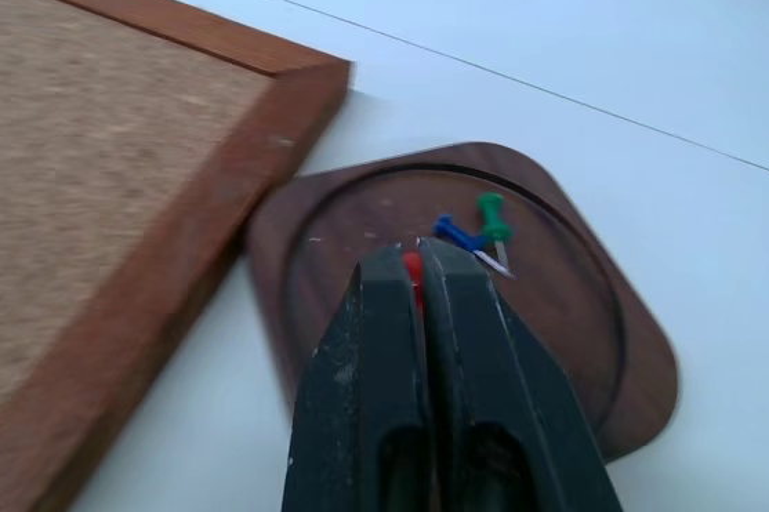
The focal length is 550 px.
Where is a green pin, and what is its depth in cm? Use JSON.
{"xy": [494, 229], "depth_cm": 14.2}
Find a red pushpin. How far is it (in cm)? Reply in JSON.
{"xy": [412, 258], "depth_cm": 9.2}
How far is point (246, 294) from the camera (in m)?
0.136
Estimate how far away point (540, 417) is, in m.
0.060
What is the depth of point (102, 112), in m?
0.157
